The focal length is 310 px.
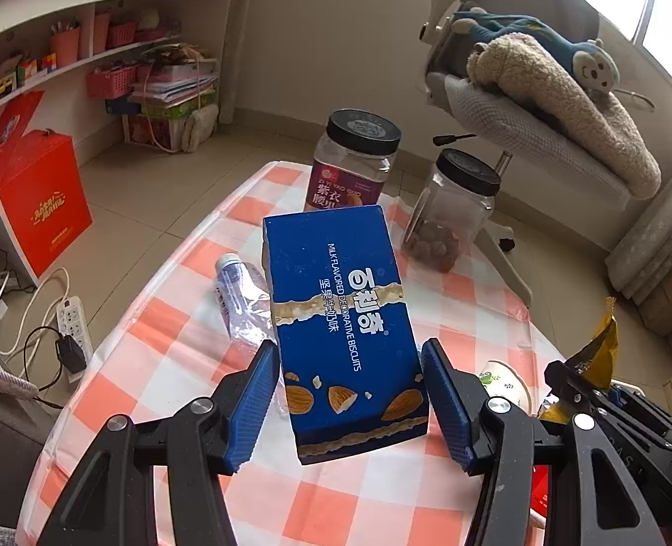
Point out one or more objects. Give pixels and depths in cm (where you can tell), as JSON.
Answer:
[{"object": "red box", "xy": [35, 200]}, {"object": "blue biscuit box", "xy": [342, 319], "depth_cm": 11.6}, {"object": "checked table", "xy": [357, 527], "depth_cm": 19.6}]

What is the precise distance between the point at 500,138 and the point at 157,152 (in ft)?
3.859

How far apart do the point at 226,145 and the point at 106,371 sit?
42.86 inches

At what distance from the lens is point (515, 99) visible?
1.265 feet

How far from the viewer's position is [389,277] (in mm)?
124

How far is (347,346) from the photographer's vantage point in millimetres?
113

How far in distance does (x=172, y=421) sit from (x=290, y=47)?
4.288ft

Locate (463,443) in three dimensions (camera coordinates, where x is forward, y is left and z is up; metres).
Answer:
(0.067, -0.033, -0.045)

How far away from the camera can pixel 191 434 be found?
0.206ft

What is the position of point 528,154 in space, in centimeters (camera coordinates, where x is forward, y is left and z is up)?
(38.6, -30.1, 18.7)

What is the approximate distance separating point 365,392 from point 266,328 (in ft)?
0.598

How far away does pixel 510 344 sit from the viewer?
369 millimetres

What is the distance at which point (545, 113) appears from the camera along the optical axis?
37.7cm

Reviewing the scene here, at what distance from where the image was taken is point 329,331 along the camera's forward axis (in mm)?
114

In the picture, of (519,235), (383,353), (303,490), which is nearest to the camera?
(383,353)

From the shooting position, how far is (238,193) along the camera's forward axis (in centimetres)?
47.1

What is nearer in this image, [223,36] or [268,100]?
[223,36]

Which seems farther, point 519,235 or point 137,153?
point 519,235
